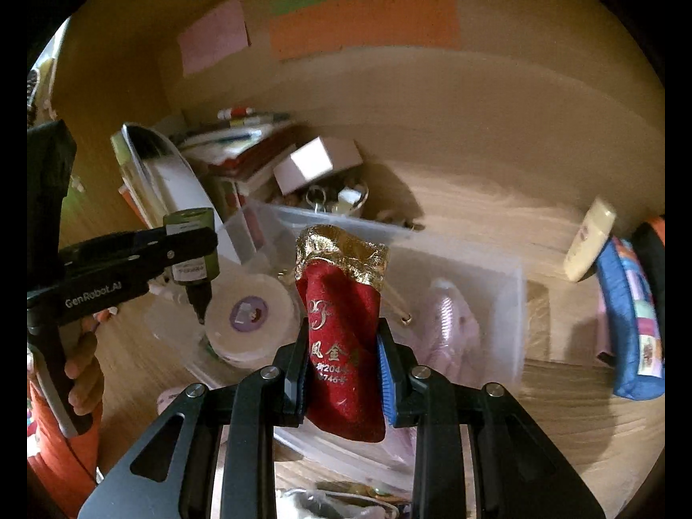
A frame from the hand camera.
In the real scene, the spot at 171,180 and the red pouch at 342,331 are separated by 11.2 inches, point to point.
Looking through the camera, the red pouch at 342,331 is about 3.6 inches away.
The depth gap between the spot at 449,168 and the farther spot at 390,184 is 1.8 inches.
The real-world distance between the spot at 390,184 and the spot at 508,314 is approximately 8.0 inches.
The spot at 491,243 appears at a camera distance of 10.3 inches.
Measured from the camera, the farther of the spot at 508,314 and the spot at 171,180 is the spot at 171,180.
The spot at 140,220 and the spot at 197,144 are 8.1 inches apart.
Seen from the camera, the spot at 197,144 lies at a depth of 8.9 inches.
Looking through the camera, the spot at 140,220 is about 12.2 inches away.
